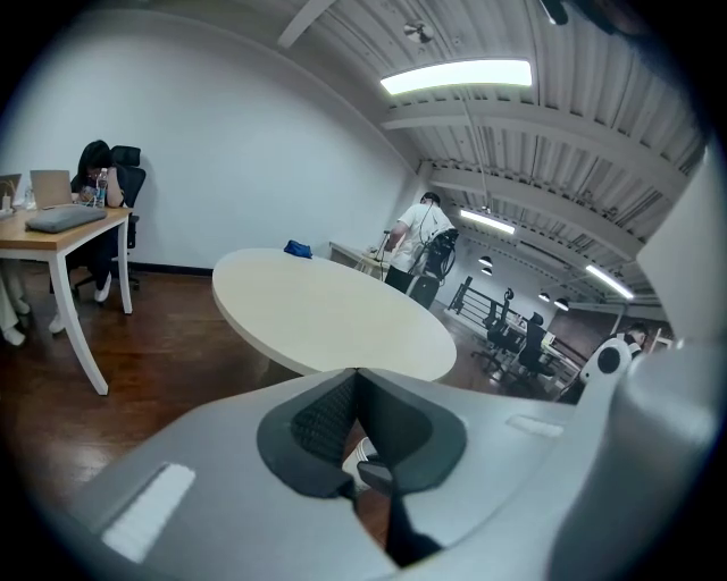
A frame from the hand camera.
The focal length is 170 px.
d_depth(pixel (391, 199), pixel (269, 327)) = 8 feet
proximity winner pixel (314, 171) vs pixel (392, 171) = pixel (314, 171)
sensor-to-pixel (489, 185) distance = 7 feet
pixel (437, 173) z-depth = 8 feet
